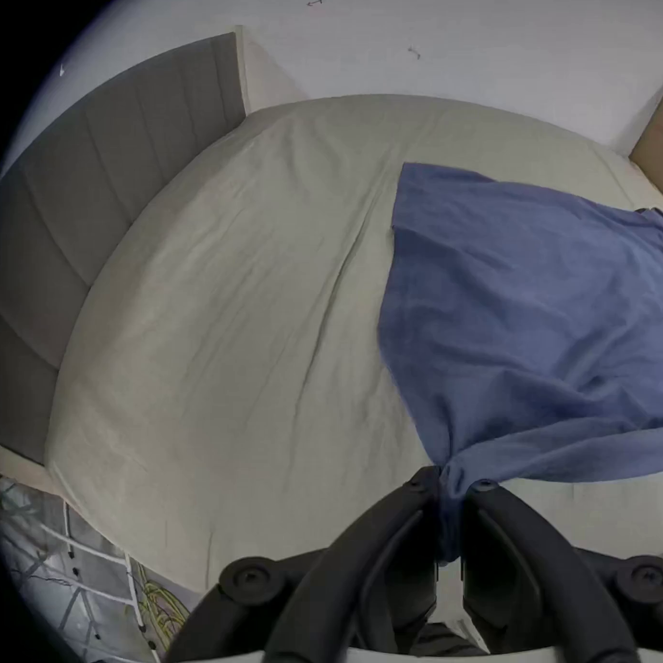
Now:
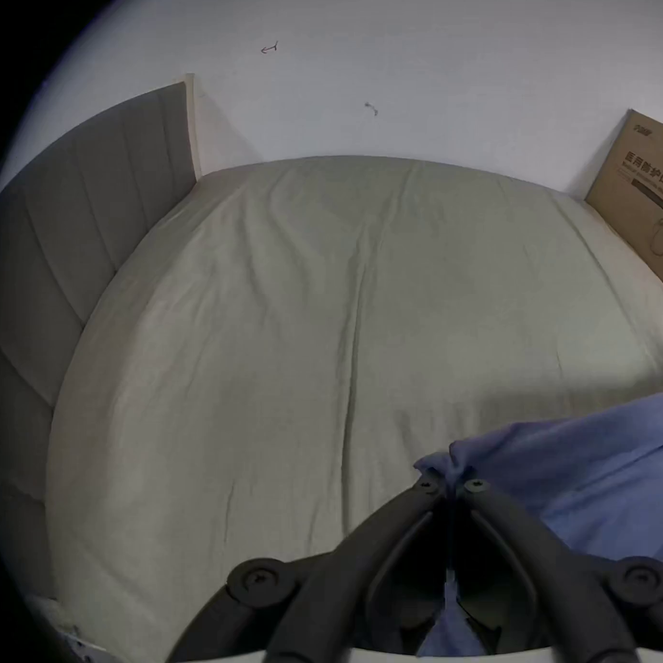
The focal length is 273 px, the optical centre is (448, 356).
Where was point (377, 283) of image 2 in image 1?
[400, 175]
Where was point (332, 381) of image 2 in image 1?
[342, 234]
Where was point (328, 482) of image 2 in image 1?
[316, 306]
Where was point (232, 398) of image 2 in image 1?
[252, 247]
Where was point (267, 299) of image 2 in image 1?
[300, 184]
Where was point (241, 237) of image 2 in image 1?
[284, 148]
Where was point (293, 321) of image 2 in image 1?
[319, 197]
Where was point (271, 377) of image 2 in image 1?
[290, 232]
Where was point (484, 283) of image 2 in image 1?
[503, 186]
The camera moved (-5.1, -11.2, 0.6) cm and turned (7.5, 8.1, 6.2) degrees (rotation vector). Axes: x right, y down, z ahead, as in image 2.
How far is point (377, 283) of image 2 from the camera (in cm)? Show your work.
Match in image 1: (400, 175)
Lens distortion: too large to triangulate
Depth ≈ 36.0 cm
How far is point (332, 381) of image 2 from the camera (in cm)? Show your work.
Match in image 1: (342, 234)
Lens distortion: too large to triangulate
Depth ≈ 26.4 cm
